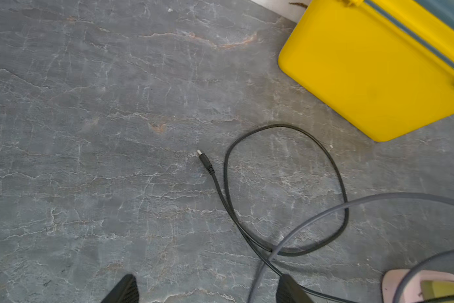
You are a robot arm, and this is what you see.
How far is the fingertip position from the yellow box near (398, 66)? ~0.298 meters
